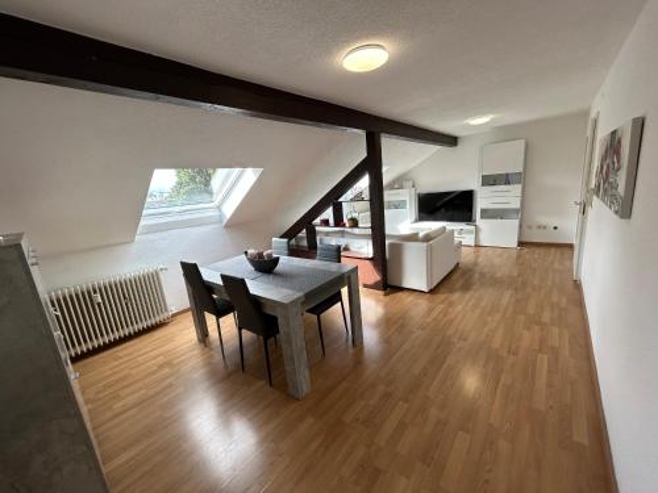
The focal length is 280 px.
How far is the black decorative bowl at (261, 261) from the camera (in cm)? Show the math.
Edge pixels: (244, 255), (280, 257)
Physical span ~ 33.0 cm
Span in the image = sqrt((280 - 244)**2 + (257 - 255)**2) = 36 px
Depth = focal length * physical span / span in the image = 280 * 33.0 / 36 = 256.7 cm
